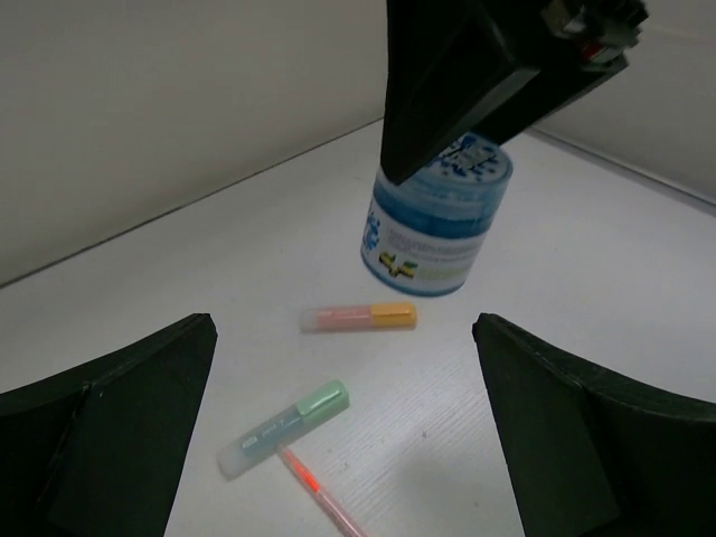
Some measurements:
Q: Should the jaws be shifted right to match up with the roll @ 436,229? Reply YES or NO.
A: YES
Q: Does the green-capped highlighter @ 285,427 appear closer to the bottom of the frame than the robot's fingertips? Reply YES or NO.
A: YES.
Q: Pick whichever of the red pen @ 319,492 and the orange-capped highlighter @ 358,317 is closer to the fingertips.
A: The red pen is nearest.
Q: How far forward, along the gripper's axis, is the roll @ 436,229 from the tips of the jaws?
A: I'd say 5.8 cm.
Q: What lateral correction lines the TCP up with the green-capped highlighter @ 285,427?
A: I'd say 5.7 cm to the left.
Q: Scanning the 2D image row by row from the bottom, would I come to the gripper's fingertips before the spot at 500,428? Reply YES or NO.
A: NO.
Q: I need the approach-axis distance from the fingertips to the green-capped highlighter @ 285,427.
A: About 5.0 cm.
